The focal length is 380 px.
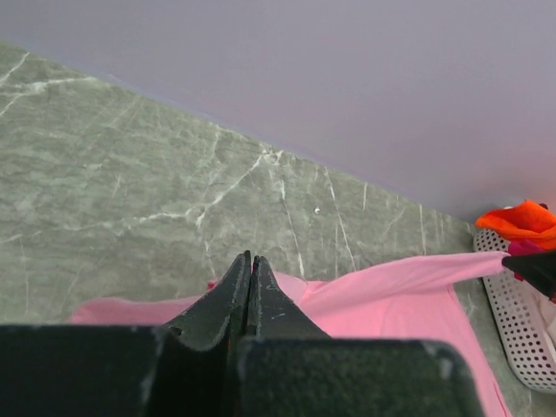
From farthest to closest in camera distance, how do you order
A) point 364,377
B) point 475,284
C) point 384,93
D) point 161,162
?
point 475,284 > point 384,93 > point 161,162 > point 364,377

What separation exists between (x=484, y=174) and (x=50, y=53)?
68.1 cm

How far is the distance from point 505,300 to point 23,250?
731 mm

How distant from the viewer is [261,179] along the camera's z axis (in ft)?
1.680

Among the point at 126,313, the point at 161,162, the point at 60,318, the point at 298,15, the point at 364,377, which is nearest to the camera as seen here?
the point at 364,377

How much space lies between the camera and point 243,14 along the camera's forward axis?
39.7 cm

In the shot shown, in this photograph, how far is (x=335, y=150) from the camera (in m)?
0.587

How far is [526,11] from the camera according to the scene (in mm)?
416

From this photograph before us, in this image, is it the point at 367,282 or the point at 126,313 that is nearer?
the point at 126,313

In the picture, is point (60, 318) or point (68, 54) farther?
point (68, 54)

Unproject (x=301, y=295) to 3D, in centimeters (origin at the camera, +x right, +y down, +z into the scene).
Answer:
(2.8, 10.4, 44.7)

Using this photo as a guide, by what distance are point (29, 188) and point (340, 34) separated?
0.356 meters

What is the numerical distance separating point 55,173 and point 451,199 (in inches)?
26.45

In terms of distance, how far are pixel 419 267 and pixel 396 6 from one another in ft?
1.185

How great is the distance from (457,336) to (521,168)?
315mm

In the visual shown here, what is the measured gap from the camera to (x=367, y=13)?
405mm

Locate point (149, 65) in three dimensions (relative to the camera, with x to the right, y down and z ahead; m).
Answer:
(-0.151, -0.167, 0.437)

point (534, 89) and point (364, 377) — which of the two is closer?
point (364, 377)

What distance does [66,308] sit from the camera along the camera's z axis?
306 mm

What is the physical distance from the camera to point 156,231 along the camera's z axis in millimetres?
387

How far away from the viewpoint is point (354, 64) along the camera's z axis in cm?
45.8

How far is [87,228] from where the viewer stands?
34.7 cm

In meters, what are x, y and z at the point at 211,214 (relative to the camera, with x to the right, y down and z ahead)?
(-0.078, 0.007, 0.437)
